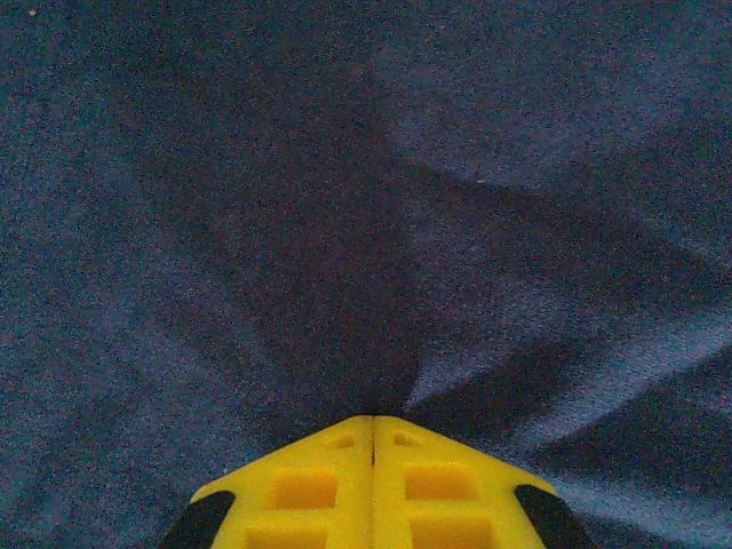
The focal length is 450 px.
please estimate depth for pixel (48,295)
9.8 centimeters
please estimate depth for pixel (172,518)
9.8 centimeters
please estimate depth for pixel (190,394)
9.6 centimeters
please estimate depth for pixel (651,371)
8.4 centimeters
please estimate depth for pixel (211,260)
9.3 centimeters
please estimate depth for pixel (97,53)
9.4 centimeters
